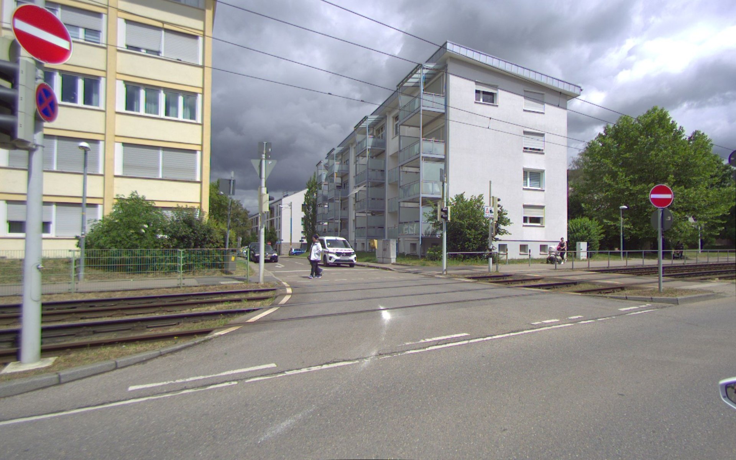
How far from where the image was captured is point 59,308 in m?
7.34

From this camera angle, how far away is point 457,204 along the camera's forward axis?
881 inches

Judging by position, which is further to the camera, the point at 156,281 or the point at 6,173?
the point at 6,173

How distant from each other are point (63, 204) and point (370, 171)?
24.5m

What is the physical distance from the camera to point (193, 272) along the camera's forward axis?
13.7 metres

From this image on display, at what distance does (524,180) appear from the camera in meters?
28.1

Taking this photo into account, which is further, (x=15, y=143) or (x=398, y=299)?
(x=398, y=299)

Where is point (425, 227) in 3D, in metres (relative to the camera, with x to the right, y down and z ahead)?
(3.65, -0.34, 25.38)

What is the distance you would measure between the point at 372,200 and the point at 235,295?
27555 millimetres

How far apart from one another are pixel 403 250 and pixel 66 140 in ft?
71.7

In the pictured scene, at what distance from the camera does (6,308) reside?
26.4 feet

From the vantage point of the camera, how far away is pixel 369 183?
39.8 metres

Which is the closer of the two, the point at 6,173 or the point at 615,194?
the point at 6,173

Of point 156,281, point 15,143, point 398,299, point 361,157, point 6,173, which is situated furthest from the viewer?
point 361,157

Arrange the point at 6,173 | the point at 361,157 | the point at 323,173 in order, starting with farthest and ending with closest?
the point at 323,173 > the point at 361,157 > the point at 6,173

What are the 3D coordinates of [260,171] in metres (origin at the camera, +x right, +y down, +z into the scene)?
(-3.52, -1.87, 12.06)

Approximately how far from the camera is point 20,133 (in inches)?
153

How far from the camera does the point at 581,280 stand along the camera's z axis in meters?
13.3

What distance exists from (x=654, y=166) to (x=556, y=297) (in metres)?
37.5

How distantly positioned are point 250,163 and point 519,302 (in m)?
8.88

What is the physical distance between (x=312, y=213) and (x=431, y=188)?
38.7m

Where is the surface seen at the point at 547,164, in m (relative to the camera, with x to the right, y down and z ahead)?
(13.33, -4.97, 28.51)

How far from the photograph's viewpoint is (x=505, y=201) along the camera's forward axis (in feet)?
89.1
